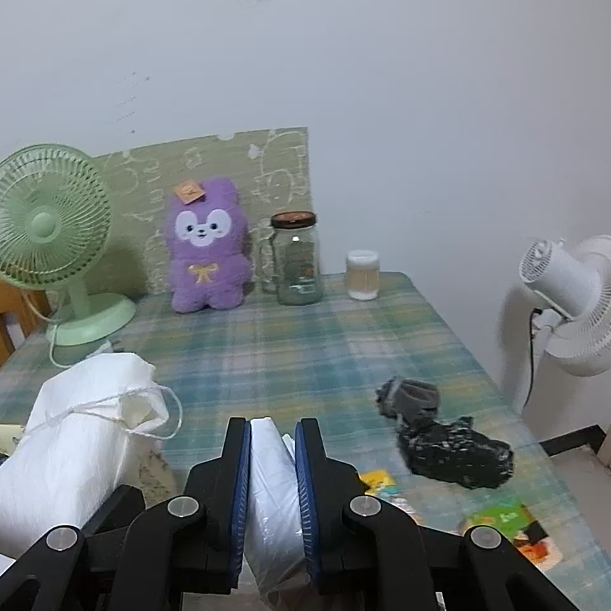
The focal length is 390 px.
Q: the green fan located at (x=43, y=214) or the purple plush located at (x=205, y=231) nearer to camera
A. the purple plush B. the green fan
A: B
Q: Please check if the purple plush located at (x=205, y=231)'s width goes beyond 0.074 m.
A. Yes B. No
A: A
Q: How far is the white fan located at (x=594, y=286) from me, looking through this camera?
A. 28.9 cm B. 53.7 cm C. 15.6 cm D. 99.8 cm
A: B
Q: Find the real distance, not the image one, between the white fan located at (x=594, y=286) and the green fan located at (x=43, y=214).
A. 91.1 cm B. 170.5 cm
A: A
